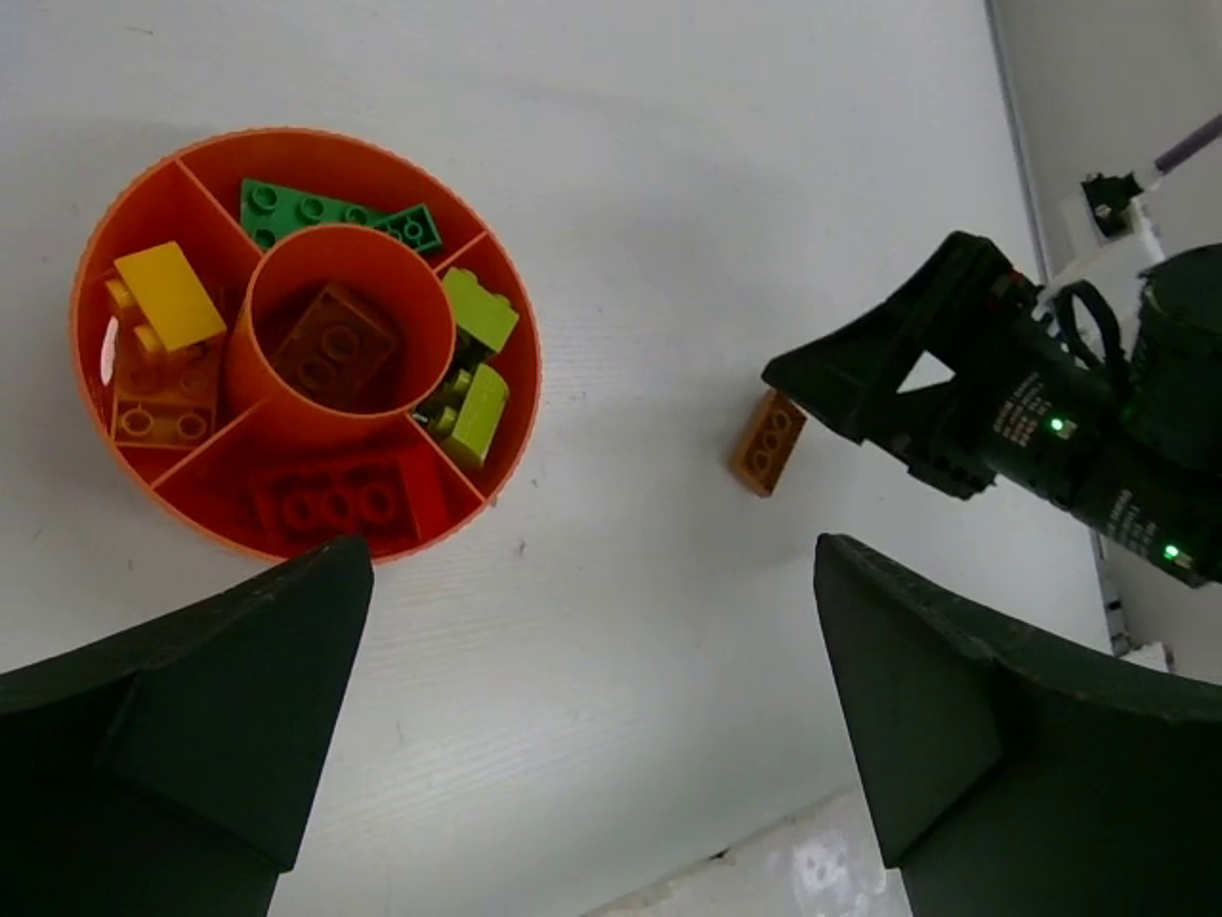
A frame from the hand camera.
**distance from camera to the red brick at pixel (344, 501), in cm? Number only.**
25.9

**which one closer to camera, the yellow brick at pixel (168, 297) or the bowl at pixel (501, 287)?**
yellow brick

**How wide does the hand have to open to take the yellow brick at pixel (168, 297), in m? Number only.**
0.019

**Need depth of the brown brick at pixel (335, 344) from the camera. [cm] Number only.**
27.2

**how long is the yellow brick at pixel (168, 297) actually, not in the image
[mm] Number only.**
32

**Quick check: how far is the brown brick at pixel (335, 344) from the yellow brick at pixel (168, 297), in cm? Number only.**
5.6

